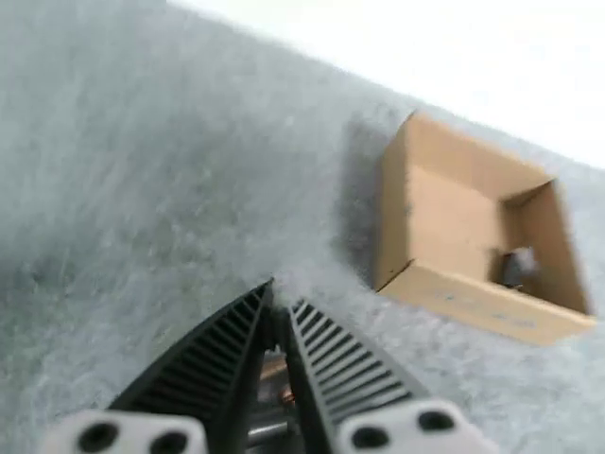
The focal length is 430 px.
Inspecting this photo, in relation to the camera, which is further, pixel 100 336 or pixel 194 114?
pixel 194 114

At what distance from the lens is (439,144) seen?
38.3cm

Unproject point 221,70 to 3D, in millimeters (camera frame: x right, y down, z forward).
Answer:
(-76, -145, 398)

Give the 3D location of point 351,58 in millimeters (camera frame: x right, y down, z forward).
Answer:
(51, -180, 456)

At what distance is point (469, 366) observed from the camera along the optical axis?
30.7 centimetres

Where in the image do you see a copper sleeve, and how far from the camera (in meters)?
[275, 367], 0.251 meters

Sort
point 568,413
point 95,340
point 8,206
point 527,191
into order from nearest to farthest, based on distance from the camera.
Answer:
point 95,340 < point 8,206 < point 568,413 < point 527,191

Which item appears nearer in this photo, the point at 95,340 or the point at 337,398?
the point at 337,398

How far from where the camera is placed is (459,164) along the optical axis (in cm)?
39.8

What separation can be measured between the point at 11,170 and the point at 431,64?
1.299 feet

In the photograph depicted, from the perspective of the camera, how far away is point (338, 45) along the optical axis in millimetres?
445

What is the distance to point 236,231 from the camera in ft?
1.00

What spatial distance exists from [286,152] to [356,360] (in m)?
0.29

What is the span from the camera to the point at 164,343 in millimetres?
244

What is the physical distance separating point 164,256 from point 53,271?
0.06 m

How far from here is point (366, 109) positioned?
1.456 ft

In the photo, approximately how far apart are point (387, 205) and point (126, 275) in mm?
200

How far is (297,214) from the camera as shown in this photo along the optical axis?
33.3cm
